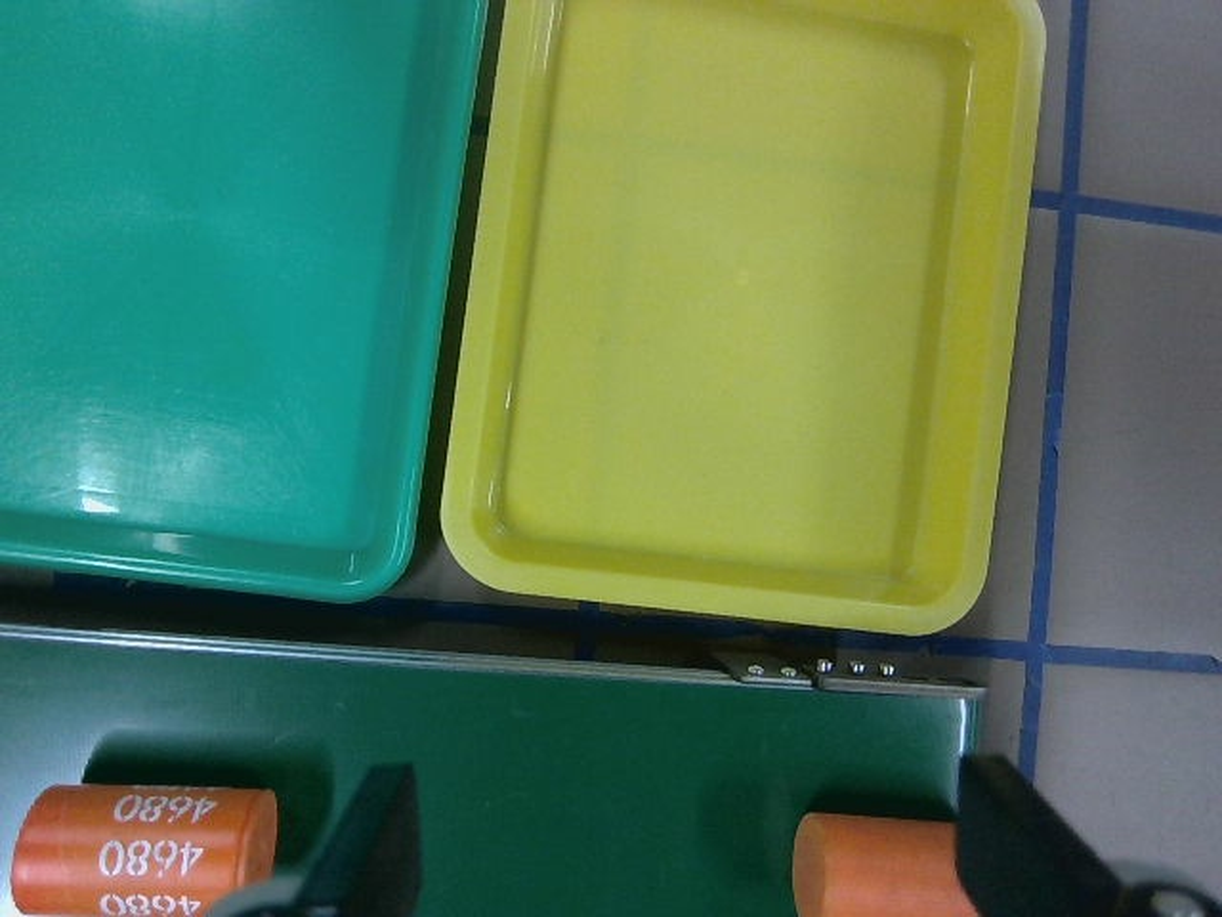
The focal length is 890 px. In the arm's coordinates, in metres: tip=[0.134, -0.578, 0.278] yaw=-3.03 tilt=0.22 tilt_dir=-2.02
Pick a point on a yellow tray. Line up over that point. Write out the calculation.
Yellow tray: pixel (739, 333)
Spot straight below the gripper: (575, 620)
Gap right in the image ≈ 0.083 m
Gap up in the image ≈ 0.141 m
Image right, in the arm's axes = (cos(yaw), sin(yaw)) = (cos(-3.03), sin(-3.03)) = (-0.994, -0.111)
Image up, in the arm's axes = (-sin(yaw), cos(yaw)) = (0.111, -0.994)
Move = gap right × image right + gap up × image up = 0.083 × (-0.994, -0.111) + 0.141 × (0.111, -0.994) = (-0.067, -0.149) m
Goal = tip + move = (0.134, -0.578) + (-0.067, -0.149) = (0.067, -0.727) m
Distance to move = √((-0.067)² + (-0.149)²) = 0.163 m
Lined up before moving (within 0.02 m)? 0.163 ≥ 0.02, so no
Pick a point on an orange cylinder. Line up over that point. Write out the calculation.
Orange cylinder: pixel (107, 851)
Spot straight below the gripper: (575, 620)
Gap right in the image ≈ -0.182 m
Gap up in the image ≈ -0.072 m
Image right, in the arm's axes = (cos(yaw), sin(yaw)) = (cos(-3.03), sin(-3.03)) = (-0.994, -0.111)
Image up, in the arm's axes = (-sin(yaw), cos(yaw)) = (0.111, -0.994)
Move = gap right × image right + gap up × image up = -0.182 × (-0.994, -0.111) + (-0.072) × (0.111, -0.994) = (0.173, 0.092) m
Goal = tip + move = (0.134, -0.578) + (0.173, 0.092) = (0.307, -0.486) m
Distance to move = √(0.173² + 0.092²) = 0.196 m
Lined up before moving (within 0.02 m)? 0.196 ≥ 0.02, so no
